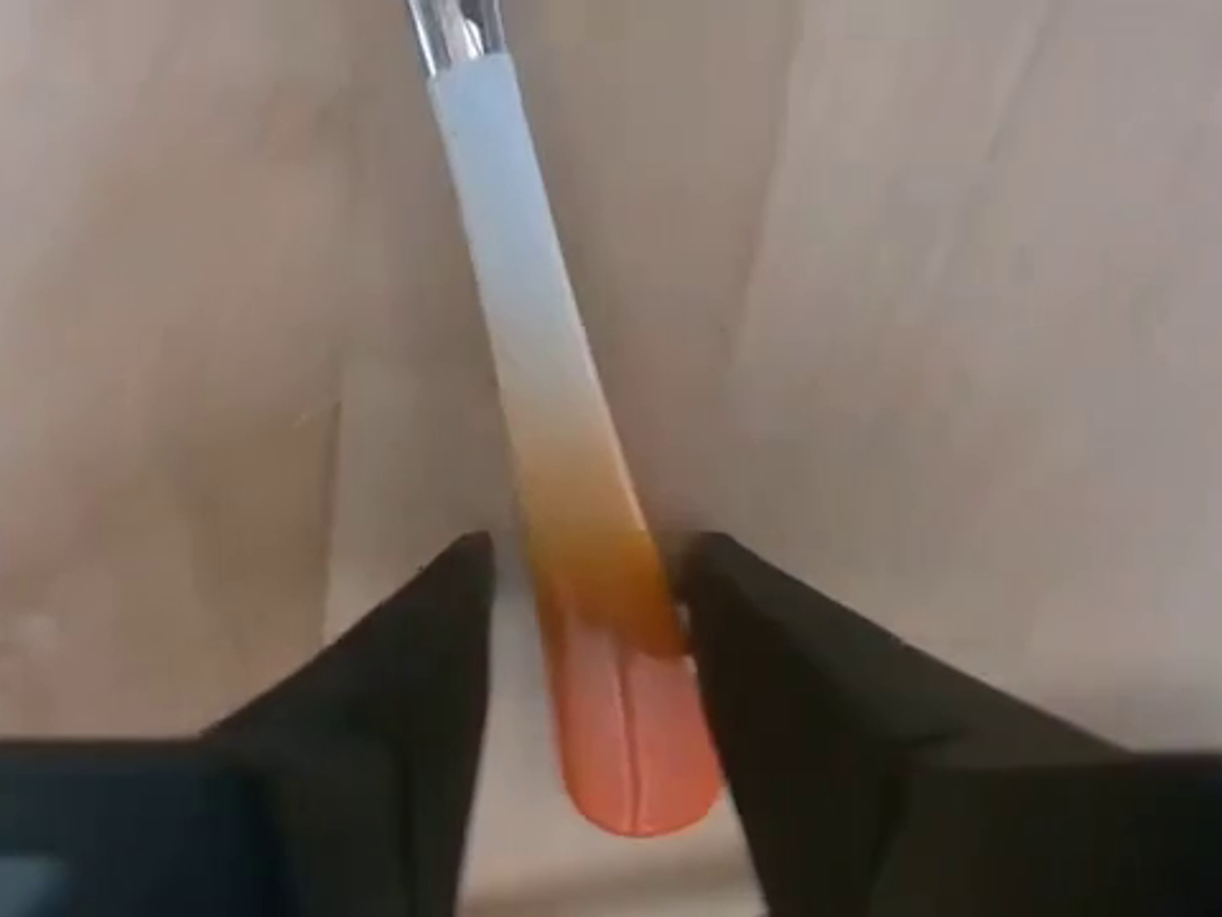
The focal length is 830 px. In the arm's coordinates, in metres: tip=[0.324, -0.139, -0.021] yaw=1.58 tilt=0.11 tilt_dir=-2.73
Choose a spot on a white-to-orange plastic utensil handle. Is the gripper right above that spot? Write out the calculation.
White-to-orange plastic utensil handle: pixel (543, 434)
Going straight down, the gripper lands at: (579, 594)
Error right in the image ≈ -0.006 m
Error up in the image ≈ 0.025 m
Image right, in the arm's axes = (cos(yaw), sin(yaw)) = (cos(1.58), sin(1.58)) = (-0.009, 1.000)
Image up, in the arm's axes = (-sin(yaw), cos(yaw)) = (-1.000, -0.009)
Move = error right × image right + error up × image up = -0.006 × (-0.009, 1.000) + 0.025 × (-1.000, -0.009) = (-0.025, -0.006) m
New position = tip + move = (0.324, -0.139) + (-0.025, -0.006) = (0.299, -0.145) m
Distance to move = √((-0.025)² + (-0.006)²) = 0.026 m
Lined up (within 0.02 m)? 0.026 ≥ 0.02, so no
